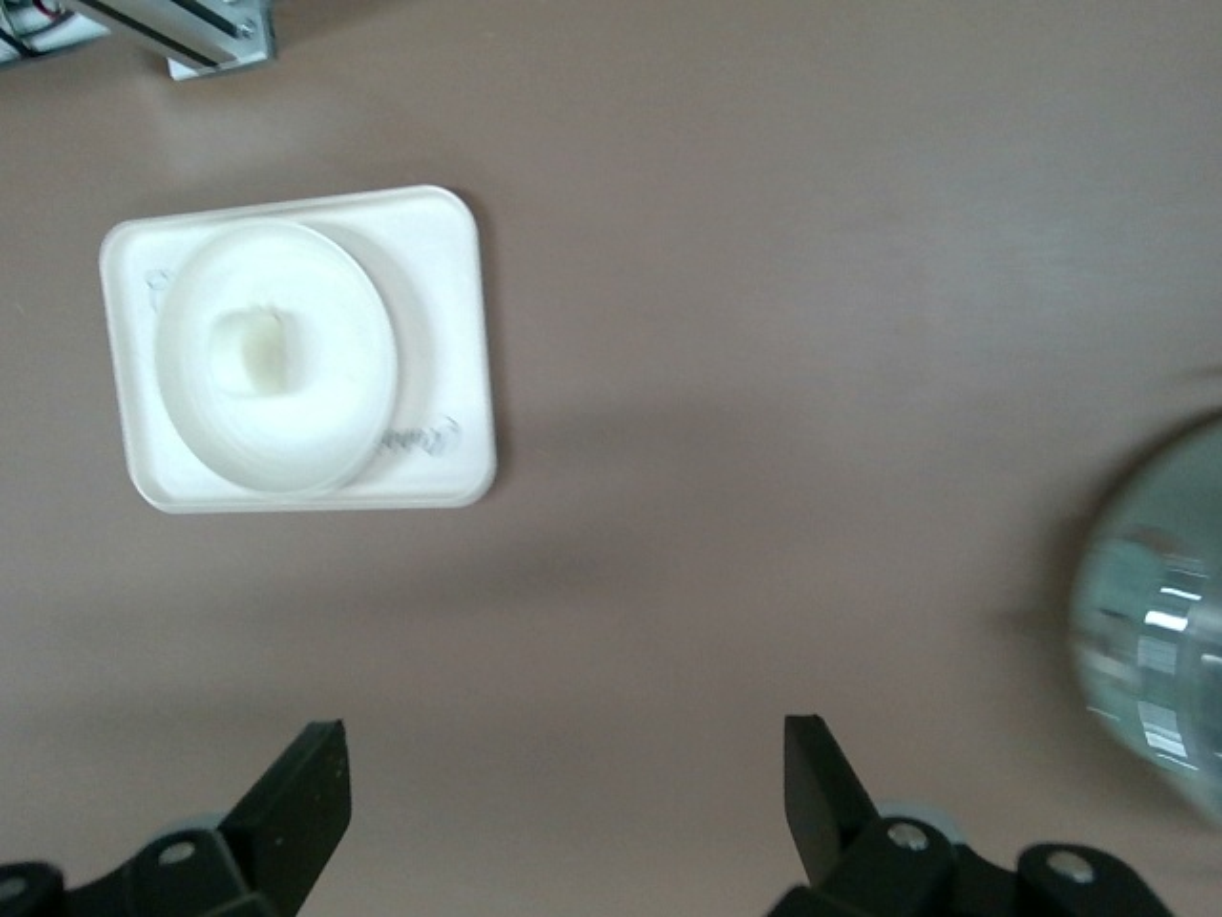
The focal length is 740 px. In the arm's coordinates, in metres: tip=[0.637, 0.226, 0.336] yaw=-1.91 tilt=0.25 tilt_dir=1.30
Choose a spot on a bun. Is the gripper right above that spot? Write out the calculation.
Bun: at (251, 350)
Going straight down, the gripper lands at: (721, 483)
Offset right in the image ≈ -0.320 m
Offset up in the image ≈ 0.094 m
Image right, in the arm's axes = (cos(yaw), sin(yaw)) = (cos(-1.91), sin(-1.91)) = (-0.333, -0.943)
Image up, in the arm's axes = (-sin(yaw), cos(yaw)) = (0.943, -0.333)
Move = offset right × image right + offset up × image up = -0.320 × (-0.333, -0.943) + 0.094 × (0.943, -0.333) = (0.195, 0.270) m
Goal = tip + move = (0.637, 0.226) + (0.195, 0.270) = (0.832, 0.496) m
Distance to move = √(0.195² + 0.270²) = 0.333 m
Lined up (within 0.02 m)? 0.333 ≥ 0.02, so no
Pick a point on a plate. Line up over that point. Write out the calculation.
Plate: at (361, 411)
Going straight down, the gripper lands at: (721, 483)
Offset right in the image ≈ -0.257 m
Offset up in the image ≈ 0.049 m
Image right, in the arm's axes = (cos(yaw), sin(yaw)) = (cos(-1.91), sin(-1.91)) = (-0.333, -0.943)
Image up, in the arm's axes = (-sin(yaw), cos(yaw)) = (0.943, -0.333)
Move = offset right × image right + offset up × image up = -0.257 × (-0.333, -0.943) + 0.049 × (0.943, -0.333) = (0.132, 0.226) m
Goal = tip + move = (0.637, 0.226) + (0.132, 0.226) = (0.769, 0.452) m
Distance to move = √(0.132² + 0.226²) = 0.262 m
Lined up already (within 0.02 m)? 0.262 ≥ 0.02, so no
